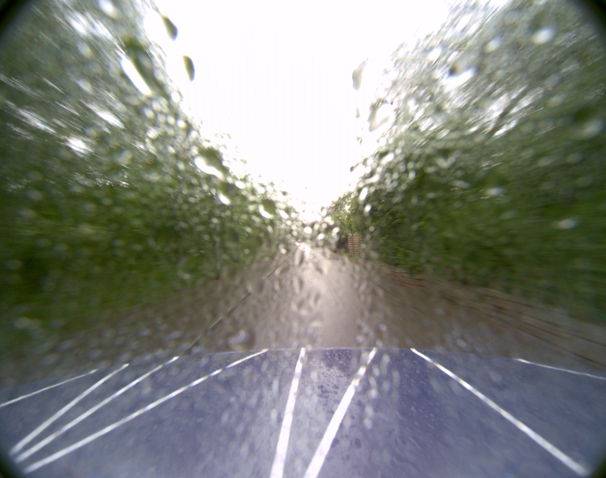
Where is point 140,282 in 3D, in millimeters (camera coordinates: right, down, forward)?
(-4002, 1002, 5191)

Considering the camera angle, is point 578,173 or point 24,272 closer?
point 578,173

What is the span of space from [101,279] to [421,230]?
7.42m

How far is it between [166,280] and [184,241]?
2.41 meters

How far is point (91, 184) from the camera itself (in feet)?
10.2

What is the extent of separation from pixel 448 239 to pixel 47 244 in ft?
27.7

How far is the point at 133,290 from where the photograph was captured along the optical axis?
5.04 metres

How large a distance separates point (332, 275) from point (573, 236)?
25.9 ft

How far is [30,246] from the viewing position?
398 cm

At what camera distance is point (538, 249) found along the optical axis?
2.83 metres

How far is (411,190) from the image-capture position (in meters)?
7.01

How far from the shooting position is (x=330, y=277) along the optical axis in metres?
9.59

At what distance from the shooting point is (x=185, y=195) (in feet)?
24.9

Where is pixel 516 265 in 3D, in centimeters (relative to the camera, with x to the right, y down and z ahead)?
(309, 34, 310)

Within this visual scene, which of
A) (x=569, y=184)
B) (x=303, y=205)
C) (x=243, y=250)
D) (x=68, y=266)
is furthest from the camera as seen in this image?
(x=303, y=205)

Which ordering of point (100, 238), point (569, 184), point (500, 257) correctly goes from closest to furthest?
point (569, 184)
point (500, 257)
point (100, 238)

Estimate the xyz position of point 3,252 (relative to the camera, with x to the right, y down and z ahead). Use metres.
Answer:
(-4.09, 0.15, 2.90)

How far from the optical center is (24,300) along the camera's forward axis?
11.1 feet

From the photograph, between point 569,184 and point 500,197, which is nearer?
point 569,184

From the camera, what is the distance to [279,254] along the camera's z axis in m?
23.4

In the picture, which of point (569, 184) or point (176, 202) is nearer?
point (569, 184)

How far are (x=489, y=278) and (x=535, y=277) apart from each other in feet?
2.07

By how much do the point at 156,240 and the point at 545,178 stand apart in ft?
30.0
